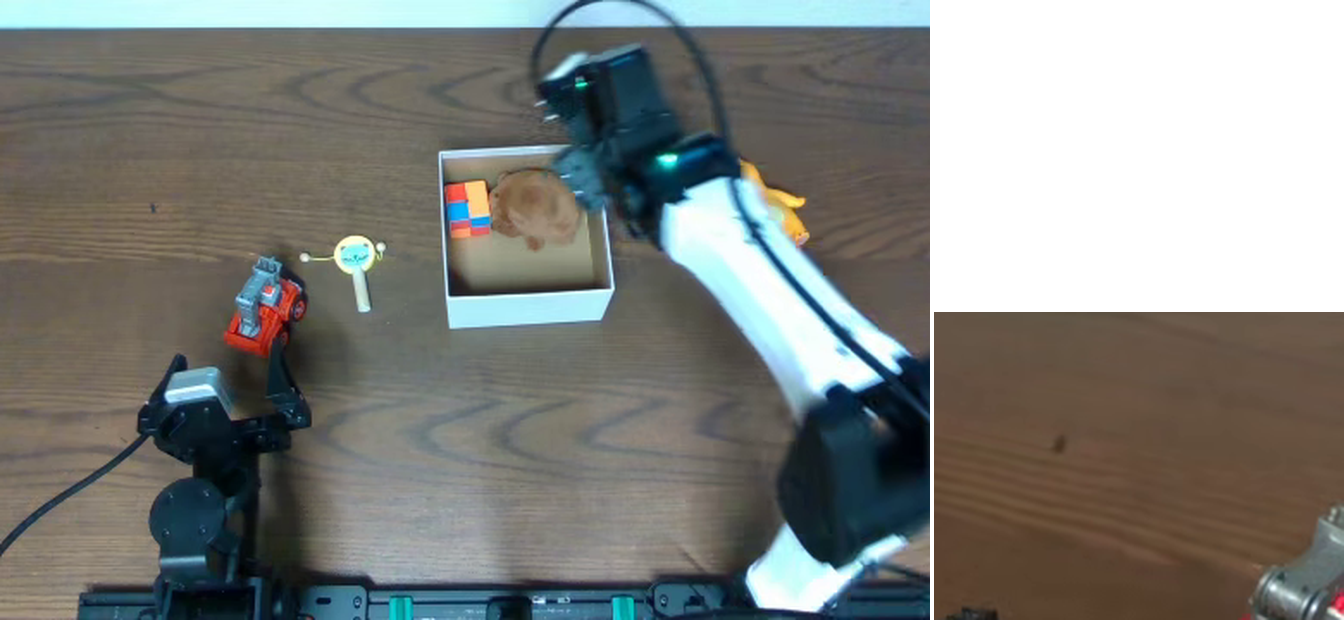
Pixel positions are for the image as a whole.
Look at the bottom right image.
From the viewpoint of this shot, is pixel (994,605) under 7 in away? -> no
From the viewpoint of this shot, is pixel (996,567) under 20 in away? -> yes
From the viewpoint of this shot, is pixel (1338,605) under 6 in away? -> no
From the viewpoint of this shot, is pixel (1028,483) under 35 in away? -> yes
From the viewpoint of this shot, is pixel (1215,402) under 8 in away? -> no
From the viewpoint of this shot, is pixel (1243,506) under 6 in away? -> no
